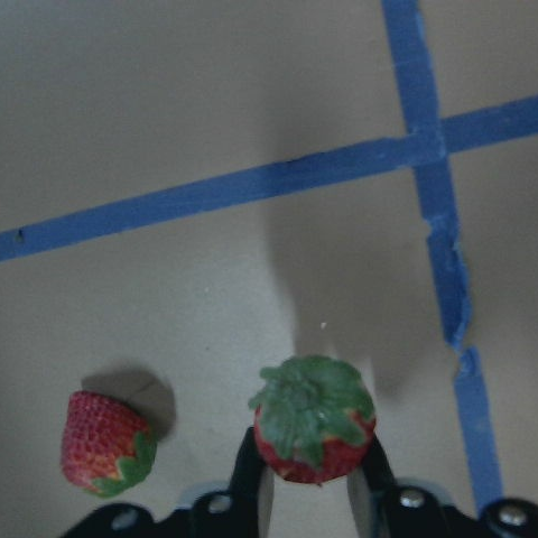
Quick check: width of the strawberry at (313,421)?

About 1.3 inches

